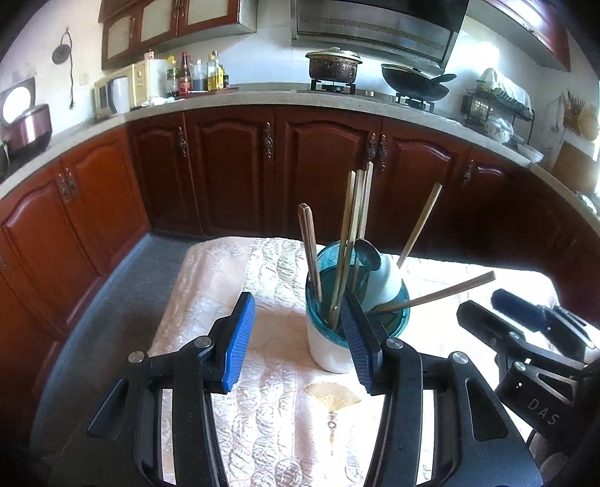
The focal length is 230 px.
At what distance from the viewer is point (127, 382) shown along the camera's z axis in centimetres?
5.1

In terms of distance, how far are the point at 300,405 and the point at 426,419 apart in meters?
0.176

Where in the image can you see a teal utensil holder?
(325, 305)

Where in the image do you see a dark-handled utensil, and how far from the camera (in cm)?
[367, 254], 25.0 cm

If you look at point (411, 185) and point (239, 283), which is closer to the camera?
point (239, 283)

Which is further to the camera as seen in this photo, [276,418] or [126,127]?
[126,127]

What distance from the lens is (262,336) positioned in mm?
305

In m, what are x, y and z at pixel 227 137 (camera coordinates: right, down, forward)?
(-0.283, -0.437, 0.838)

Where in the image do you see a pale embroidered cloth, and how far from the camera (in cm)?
[263,375], 26.7 cm

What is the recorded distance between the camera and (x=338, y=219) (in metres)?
1.015

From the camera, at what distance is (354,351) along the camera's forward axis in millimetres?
85

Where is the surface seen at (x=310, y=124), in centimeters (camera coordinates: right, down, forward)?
(5.1, -44.3, 76.9)

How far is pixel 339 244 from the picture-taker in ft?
0.859

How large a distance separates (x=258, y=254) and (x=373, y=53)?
51.06 inches

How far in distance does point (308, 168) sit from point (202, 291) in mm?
697

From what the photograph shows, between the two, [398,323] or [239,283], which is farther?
[239,283]

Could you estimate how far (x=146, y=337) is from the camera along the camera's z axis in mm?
771

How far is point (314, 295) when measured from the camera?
233 mm

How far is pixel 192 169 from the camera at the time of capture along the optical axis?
0.946 meters

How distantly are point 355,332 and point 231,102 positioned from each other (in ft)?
2.966

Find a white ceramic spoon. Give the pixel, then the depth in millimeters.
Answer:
[386, 281], 243 millimeters
